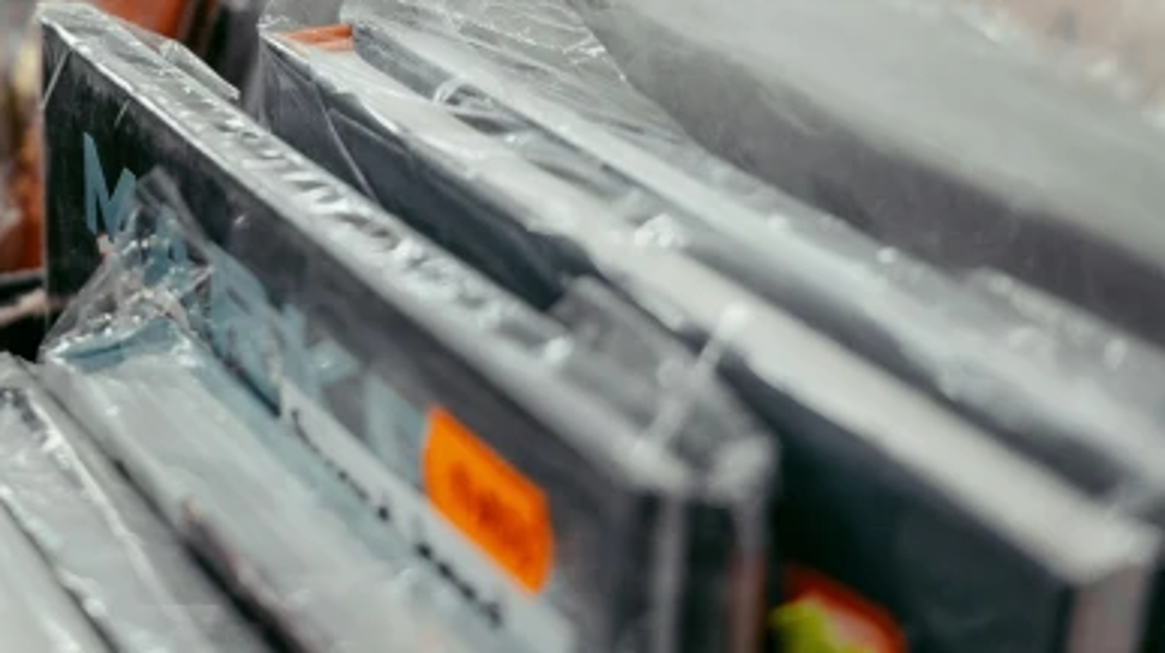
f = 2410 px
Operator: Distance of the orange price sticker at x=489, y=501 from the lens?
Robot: It's roughly 27.8cm from the lens.
